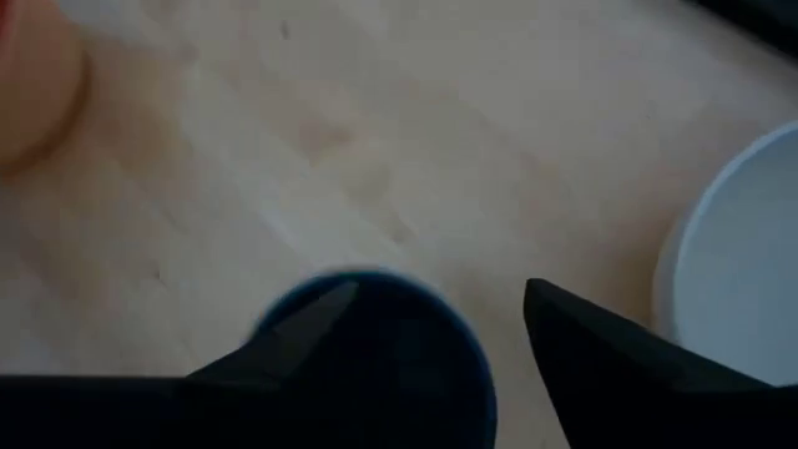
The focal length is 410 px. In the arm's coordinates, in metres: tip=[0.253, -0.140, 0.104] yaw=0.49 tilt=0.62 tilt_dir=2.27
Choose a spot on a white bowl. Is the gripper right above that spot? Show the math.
White bowl: pixel (736, 287)
Where the gripper would land: (453, 310)
Gap right in the picture ~ 0.137 m
Gap up in the picture ~ 0.010 m
Picture right, in the arm's axes = (cos(yaw), sin(yaw)) = (cos(0.49), sin(0.49)) = (0.882, 0.471)
Picture up, in the arm's axes = (-sin(yaw), cos(yaw)) = (-0.471, 0.882)
Move = gap right * picture right + gap up * picture up = 0.137 * (0.882, 0.471) + 0.010 * (-0.471, 0.882) = (0.116, 0.073) m
New position = tip + move = (0.253, -0.140) + (0.116, 0.073) = (0.369, -0.067) m
Length of the move = sqrt(0.116**2 + 0.073**2) = 0.137 m
Lined up (within 0.02 m)? 0.137 >= 0.02, so no
